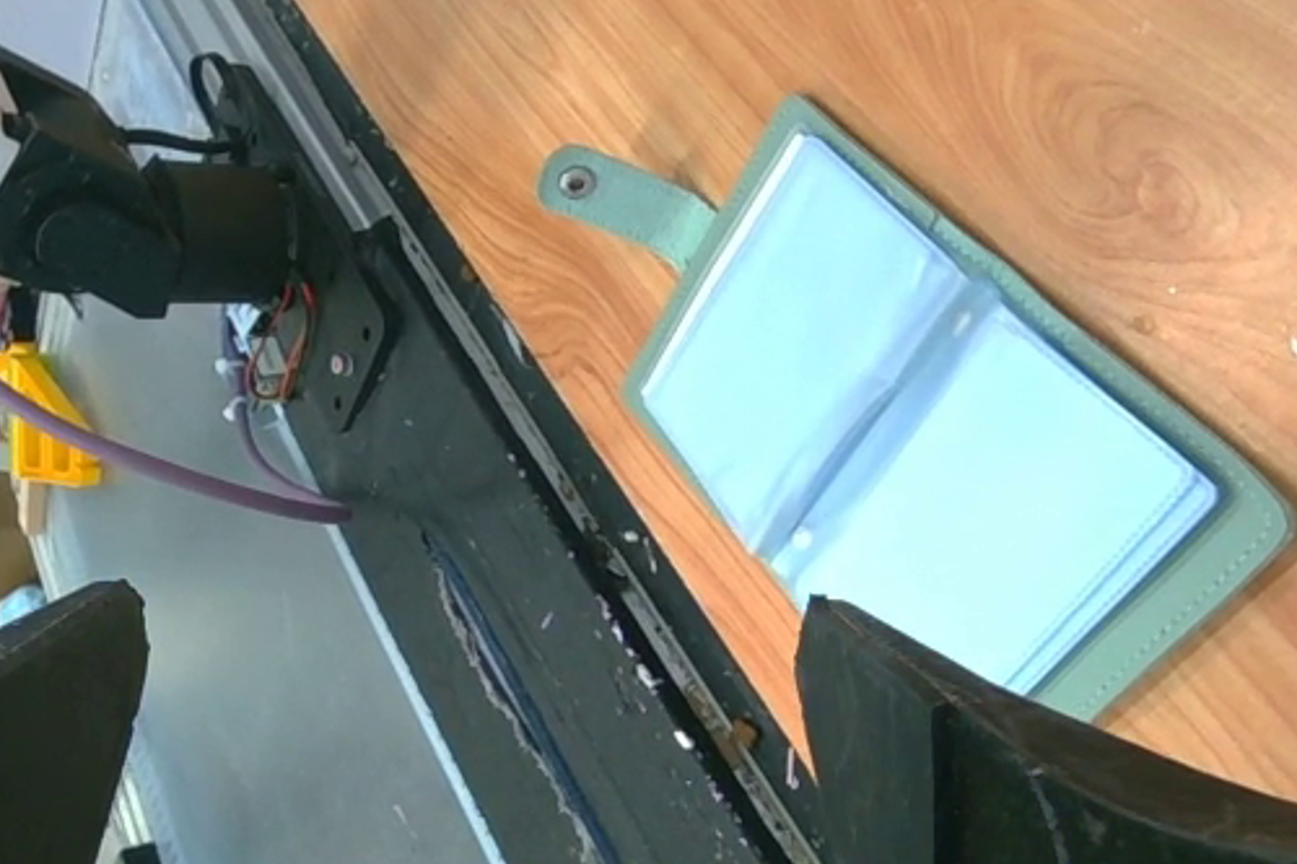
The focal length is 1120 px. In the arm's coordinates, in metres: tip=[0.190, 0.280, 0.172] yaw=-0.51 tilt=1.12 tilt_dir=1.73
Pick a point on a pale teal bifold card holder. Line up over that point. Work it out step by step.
Pale teal bifold card holder: at (968, 483)
Going straight down, the gripper lands at: (1042, 520)
Error right in the picture ≈ -0.016 m
Error up in the picture ≈ 0.007 m
Picture right, in the arm's axes = (cos(yaw), sin(yaw)) = (cos(-0.51), sin(-0.51)) = (0.873, -0.488)
Picture up, in the arm's axes = (-sin(yaw), cos(yaw)) = (0.488, 0.873)
Move = error right · picture right + error up · picture up = -0.016 · (0.873, -0.488) + 0.007 · (0.488, 0.873) = (-0.011, 0.014) m
Goal = tip + move = (0.190, 0.280) + (-0.011, 0.014) = (0.179, 0.294) m
Distance to move = √((-0.011)² + 0.014²) = 0.018 m
Lined up before the move (within 0.02 m)? 0.018 < 0.02, so yes
